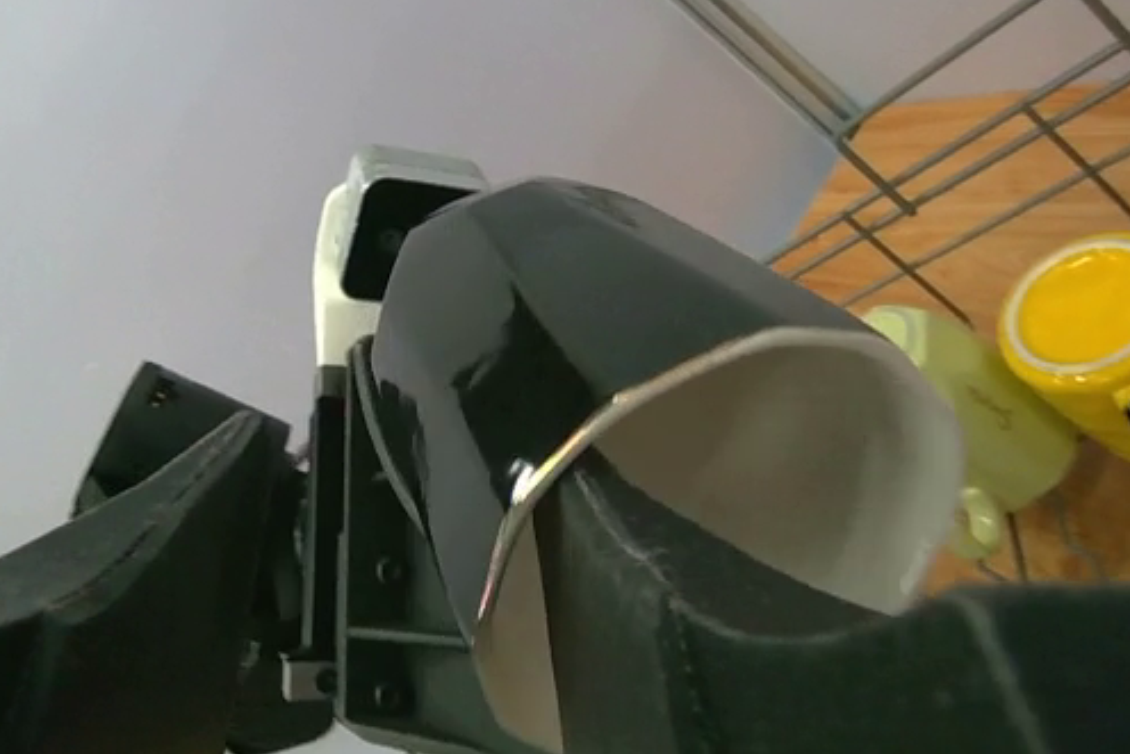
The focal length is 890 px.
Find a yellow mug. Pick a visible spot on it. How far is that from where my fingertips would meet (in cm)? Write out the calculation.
Where the fingertips would meet: at (399, 436), depth ≈ 14.9 cm
Yellow mug: at (1085, 331), depth ≈ 39.7 cm
Forward = object depth − fingertip depth = 39.7 − 14.9 = 24.8 cm
Right of the fingertips ≈ 30.0 cm
Down from the fingertips ≈ -1.4 cm
Total distance = √(forward² + right² + down²) = √(24.8² + 30.0² + (-1.4)²) = 38.9 cm
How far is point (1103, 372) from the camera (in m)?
0.382
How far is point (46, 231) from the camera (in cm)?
73.4
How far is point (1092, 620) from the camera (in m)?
0.033
